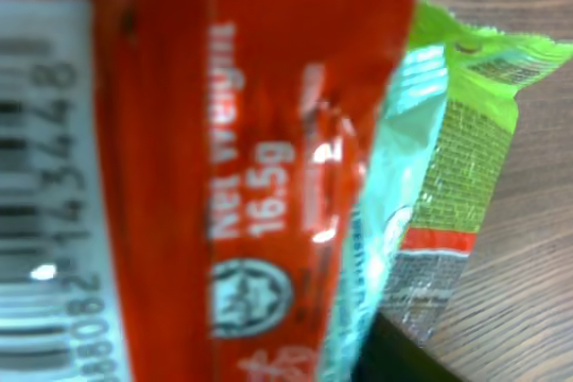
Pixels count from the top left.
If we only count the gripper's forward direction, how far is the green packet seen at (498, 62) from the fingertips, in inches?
Looks like 3.1 in.
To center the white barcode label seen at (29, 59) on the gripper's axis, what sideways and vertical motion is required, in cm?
Move 5.3 cm left and 6.5 cm up.
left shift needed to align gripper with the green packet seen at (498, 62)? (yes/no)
No.
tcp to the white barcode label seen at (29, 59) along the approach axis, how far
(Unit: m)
Approximately 0.015 m.
